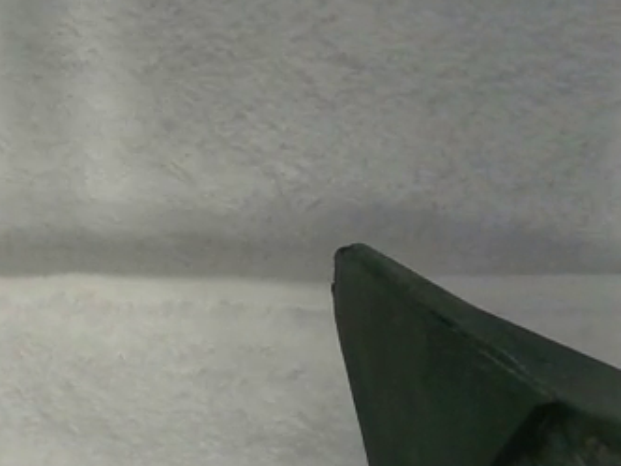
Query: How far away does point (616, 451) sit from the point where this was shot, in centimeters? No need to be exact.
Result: About 7 centimeters from the camera.
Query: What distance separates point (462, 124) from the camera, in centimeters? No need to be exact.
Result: Its depth is about 20 centimeters.
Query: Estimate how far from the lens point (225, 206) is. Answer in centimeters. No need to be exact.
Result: 21 centimeters from the camera.
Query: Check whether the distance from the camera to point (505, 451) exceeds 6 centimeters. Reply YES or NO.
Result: YES.
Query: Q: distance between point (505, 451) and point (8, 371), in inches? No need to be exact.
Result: Close to 7 inches.
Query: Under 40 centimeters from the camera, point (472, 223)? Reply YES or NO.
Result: YES.
